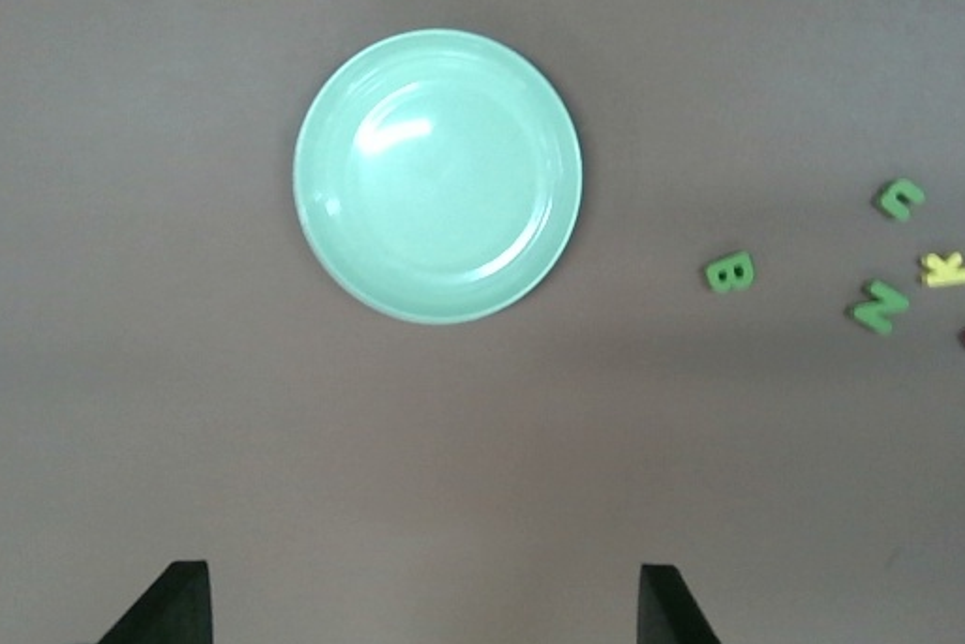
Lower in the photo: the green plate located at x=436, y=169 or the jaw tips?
the jaw tips
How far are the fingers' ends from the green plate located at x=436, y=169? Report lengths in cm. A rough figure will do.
40 cm
